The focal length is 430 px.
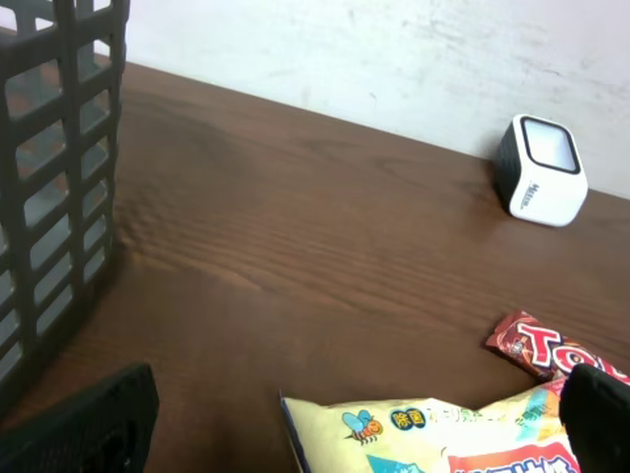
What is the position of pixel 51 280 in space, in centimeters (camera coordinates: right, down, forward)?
(-12.5, 2.1, 21.4)

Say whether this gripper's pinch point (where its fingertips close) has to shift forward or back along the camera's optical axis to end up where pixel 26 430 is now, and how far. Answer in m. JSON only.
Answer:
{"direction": "back", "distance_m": 0.027}

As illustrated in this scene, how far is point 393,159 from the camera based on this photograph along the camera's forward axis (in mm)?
518

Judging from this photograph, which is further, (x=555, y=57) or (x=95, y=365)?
(x=555, y=57)

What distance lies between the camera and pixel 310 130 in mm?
528

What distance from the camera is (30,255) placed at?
0.576ft

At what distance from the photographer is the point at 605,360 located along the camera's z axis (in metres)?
0.33

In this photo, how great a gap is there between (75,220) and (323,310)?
0.554 feet

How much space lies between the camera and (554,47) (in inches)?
19.36

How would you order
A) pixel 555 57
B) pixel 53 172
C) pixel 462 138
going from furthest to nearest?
pixel 462 138 → pixel 555 57 → pixel 53 172

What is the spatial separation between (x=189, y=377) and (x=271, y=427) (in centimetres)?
5.5

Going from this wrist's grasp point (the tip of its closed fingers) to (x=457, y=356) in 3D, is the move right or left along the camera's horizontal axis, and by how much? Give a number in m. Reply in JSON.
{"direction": "right", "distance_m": 0.096}

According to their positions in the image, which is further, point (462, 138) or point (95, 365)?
point (462, 138)

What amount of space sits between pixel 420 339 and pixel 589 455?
234 millimetres

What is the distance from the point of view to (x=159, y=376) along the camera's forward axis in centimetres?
24.8

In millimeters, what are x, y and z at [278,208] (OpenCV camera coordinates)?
(-32, -26, 395)

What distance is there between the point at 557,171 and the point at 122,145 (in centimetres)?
44.9

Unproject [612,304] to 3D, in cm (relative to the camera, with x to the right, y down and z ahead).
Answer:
(29.4, 6.7, 39.3)

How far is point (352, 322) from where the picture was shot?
309 mm

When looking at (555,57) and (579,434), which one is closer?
(579,434)

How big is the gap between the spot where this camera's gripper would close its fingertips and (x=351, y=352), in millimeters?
199

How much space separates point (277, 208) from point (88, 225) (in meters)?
0.19

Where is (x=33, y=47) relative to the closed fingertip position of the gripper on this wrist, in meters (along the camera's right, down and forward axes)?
(-0.093, -0.091, 0.042)

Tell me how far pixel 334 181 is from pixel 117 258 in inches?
8.82

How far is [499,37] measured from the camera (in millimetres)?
493

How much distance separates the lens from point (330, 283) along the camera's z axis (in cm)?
33.5

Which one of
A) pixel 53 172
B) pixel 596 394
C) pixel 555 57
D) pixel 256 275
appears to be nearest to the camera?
pixel 596 394
